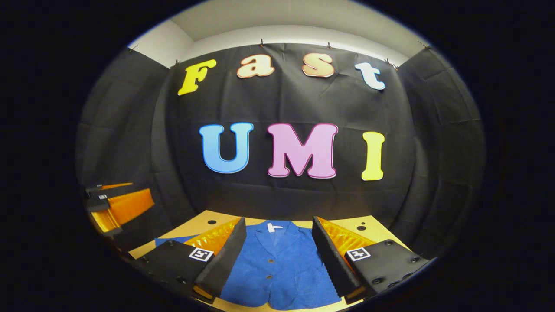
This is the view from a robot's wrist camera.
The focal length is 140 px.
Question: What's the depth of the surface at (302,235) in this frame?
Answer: 58.2 centimeters.

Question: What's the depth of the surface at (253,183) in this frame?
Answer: 72.8 centimeters.

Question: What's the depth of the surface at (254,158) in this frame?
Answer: 70.7 centimeters.

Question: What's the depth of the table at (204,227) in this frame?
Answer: 59.3 centimeters.

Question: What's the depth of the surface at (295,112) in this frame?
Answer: 66.6 centimeters.

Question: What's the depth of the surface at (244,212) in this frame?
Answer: 78.0 centimeters.

